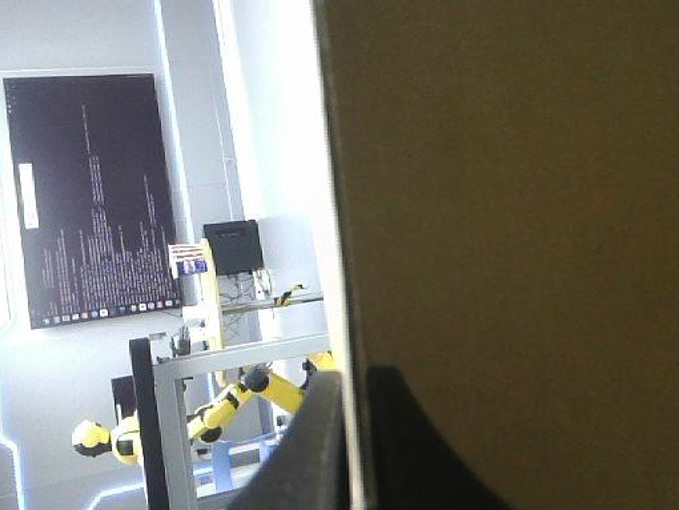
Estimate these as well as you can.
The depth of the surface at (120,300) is 419 centimeters.
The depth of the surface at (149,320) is 424 centimeters.
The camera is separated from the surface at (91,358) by 415 centimeters.
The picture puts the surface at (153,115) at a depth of 430 centimeters.
